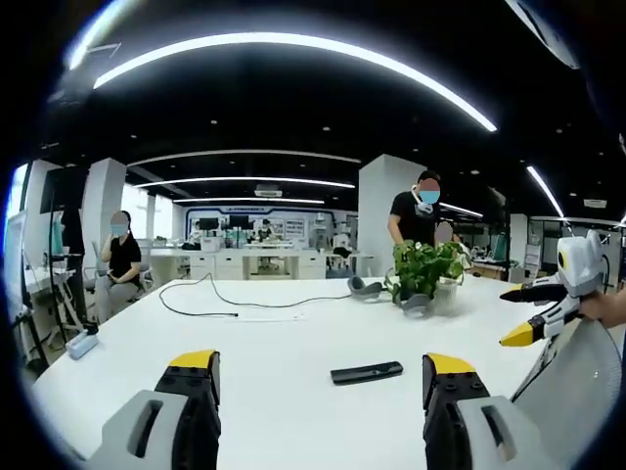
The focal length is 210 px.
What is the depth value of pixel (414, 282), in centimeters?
approx. 74.5 cm

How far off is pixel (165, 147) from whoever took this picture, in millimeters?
approx. 2370 mm

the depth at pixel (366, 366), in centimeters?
approx. 37.3 cm

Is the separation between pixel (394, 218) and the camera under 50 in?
no

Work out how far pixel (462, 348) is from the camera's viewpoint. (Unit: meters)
approx. 0.416 m

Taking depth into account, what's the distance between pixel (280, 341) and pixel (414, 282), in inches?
approx. 21.2 in

